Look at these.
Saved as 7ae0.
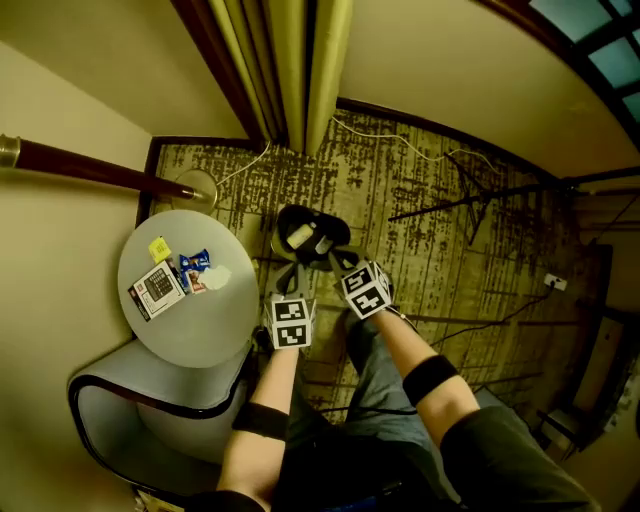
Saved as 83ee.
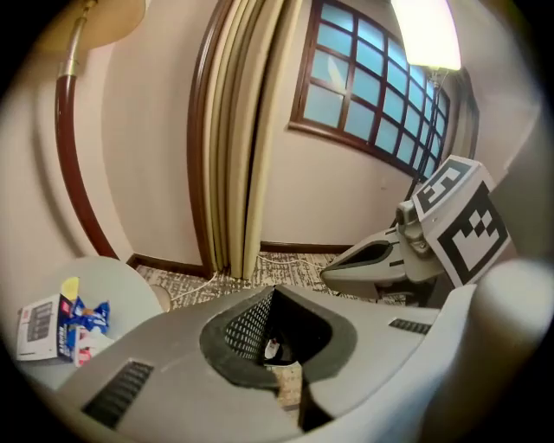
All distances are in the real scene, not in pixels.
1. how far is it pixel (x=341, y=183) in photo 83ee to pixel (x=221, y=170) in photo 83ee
78.2 centimetres.
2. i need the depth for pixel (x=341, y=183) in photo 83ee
85.6 centimetres.
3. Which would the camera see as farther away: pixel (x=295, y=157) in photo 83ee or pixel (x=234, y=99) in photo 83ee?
Pixel (x=295, y=157) in photo 83ee.
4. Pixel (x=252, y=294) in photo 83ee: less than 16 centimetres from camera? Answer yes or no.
Yes.
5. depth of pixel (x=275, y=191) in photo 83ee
84.2 centimetres.
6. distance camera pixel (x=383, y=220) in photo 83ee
107.3 centimetres.
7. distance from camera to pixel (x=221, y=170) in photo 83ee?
53.3 centimetres.
